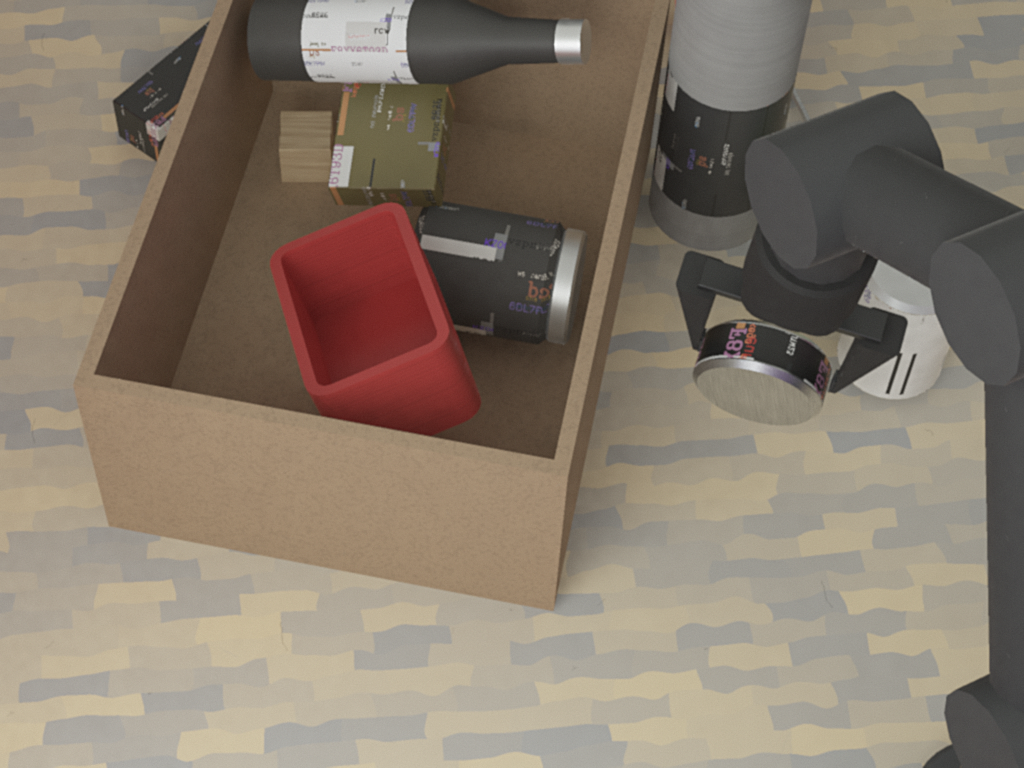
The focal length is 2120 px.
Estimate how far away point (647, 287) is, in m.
1.53
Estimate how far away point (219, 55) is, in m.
1.43
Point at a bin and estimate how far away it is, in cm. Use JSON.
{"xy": [372, 322], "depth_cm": 141.0}
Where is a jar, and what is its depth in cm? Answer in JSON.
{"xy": [504, 271], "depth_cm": 142.7}
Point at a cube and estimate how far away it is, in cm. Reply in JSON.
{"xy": [306, 146], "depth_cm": 153.6}
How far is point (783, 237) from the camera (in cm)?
111.8
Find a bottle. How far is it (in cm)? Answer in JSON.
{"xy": [402, 40], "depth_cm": 141.2}
